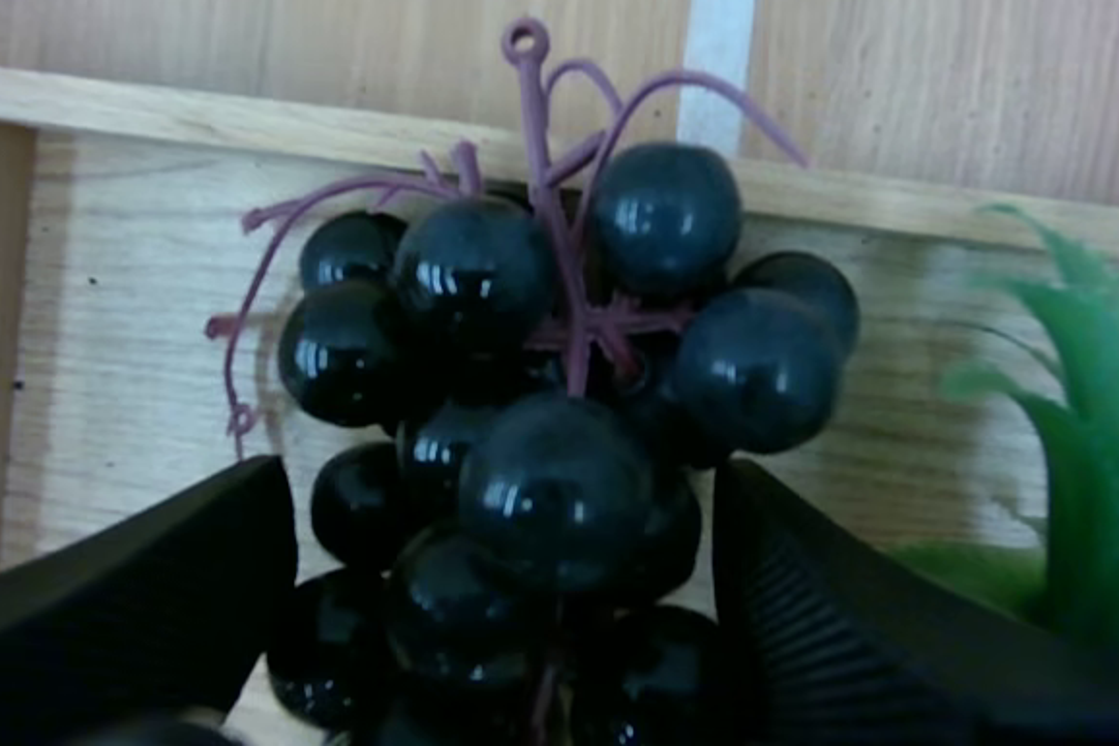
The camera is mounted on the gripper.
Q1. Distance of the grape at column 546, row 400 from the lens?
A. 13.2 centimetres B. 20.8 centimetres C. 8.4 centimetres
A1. C

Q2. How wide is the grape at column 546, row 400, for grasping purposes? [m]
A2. 0.021 metres

